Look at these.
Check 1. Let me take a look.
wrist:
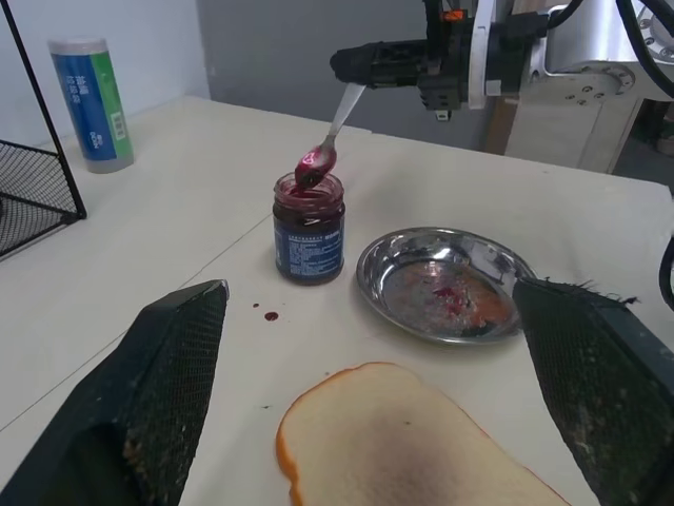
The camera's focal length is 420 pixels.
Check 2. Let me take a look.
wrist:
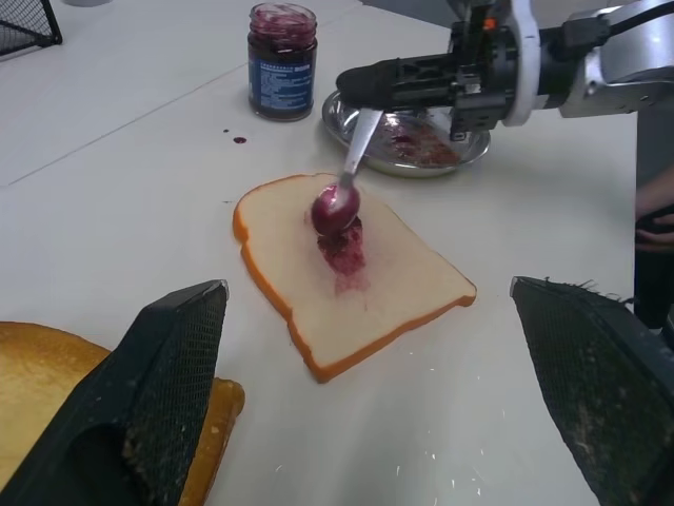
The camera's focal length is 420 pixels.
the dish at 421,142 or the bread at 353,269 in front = bread
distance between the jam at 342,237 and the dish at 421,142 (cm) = 15.1
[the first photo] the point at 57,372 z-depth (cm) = 27.1
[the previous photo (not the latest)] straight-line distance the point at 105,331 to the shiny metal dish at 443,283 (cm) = 26.1
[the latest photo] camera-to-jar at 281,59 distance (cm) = 32.8
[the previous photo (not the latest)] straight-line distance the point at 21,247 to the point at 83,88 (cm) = 19.5
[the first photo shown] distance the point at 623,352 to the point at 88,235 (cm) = 44.2
